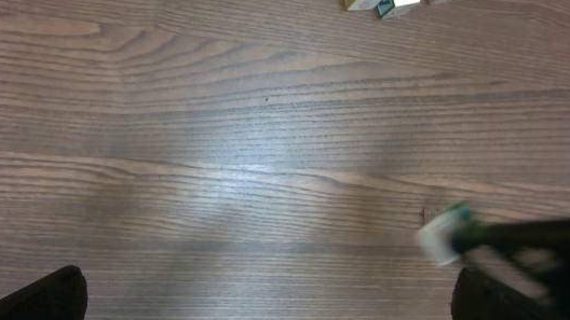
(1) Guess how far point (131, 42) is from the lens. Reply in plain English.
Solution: From the lens, point (131, 42) is about 31.3 cm away.
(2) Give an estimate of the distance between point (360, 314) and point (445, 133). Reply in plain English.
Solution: Measured in 3D, the distance from point (360, 314) to point (445, 133) is 21.5 cm.
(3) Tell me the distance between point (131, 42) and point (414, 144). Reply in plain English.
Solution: In the real scene, point (131, 42) and point (414, 144) are separated by 30.3 cm, point to point.
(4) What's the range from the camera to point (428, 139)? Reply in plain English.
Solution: The z-distance from the camera to point (428, 139) is 39.0 cm.
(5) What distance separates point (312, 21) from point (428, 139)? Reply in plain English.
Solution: As the crow flies, point (312, 21) to point (428, 139) is 17.8 cm.
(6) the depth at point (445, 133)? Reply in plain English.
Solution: The z-distance from the camera to point (445, 133) is 39.7 cm.
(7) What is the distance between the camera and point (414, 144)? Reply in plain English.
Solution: From the lens, point (414, 144) is about 38.5 cm away.
